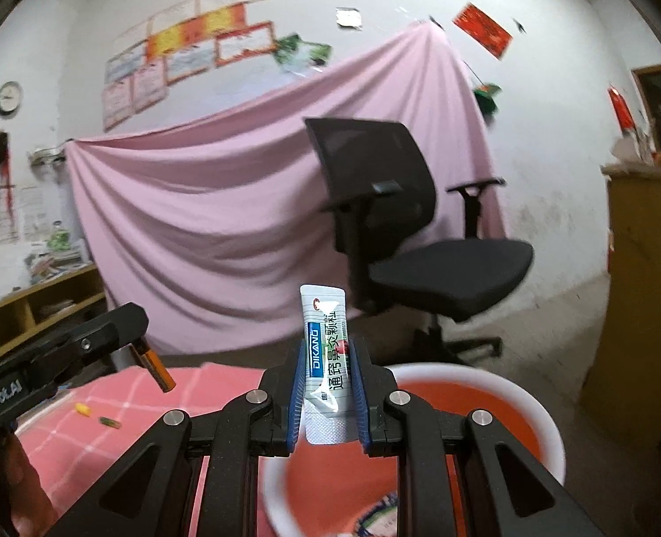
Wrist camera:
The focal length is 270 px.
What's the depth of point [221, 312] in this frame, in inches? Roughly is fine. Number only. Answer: 39
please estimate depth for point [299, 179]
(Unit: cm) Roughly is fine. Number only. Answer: 96
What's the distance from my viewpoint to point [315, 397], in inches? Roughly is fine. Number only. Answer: 4
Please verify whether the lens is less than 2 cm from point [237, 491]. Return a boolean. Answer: False
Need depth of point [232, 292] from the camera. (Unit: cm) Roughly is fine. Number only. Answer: 99
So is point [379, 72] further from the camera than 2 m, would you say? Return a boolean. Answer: False
